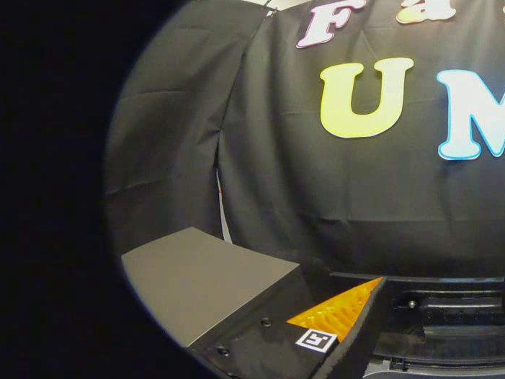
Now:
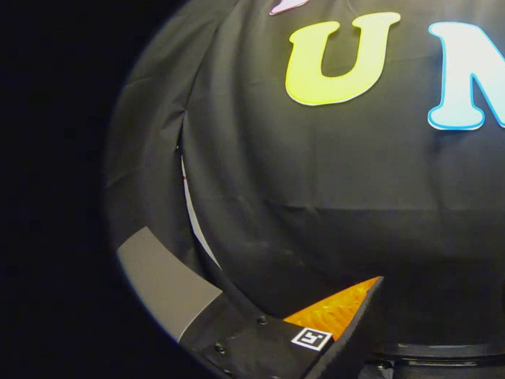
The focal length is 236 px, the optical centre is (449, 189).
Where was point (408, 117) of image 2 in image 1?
[423, 147]
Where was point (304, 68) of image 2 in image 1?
[336, 105]
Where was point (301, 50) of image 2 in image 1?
[332, 88]
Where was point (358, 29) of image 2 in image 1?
[379, 73]
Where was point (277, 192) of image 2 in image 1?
[313, 207]
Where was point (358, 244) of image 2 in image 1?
[382, 250]
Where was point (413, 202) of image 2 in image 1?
[428, 215]
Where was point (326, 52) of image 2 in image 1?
[354, 92]
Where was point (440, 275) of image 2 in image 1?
[449, 275]
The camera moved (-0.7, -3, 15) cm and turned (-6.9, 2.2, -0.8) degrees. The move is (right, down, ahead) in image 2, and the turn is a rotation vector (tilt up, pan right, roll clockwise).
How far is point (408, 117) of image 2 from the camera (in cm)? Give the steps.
In image 1: (423, 147)
Lens distortion: too large to triangulate
Depth by eye: about 50.2 cm
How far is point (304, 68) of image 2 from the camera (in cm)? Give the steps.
In image 1: (336, 105)
Lens distortion: too large to triangulate
Depth by eye: about 46.6 cm
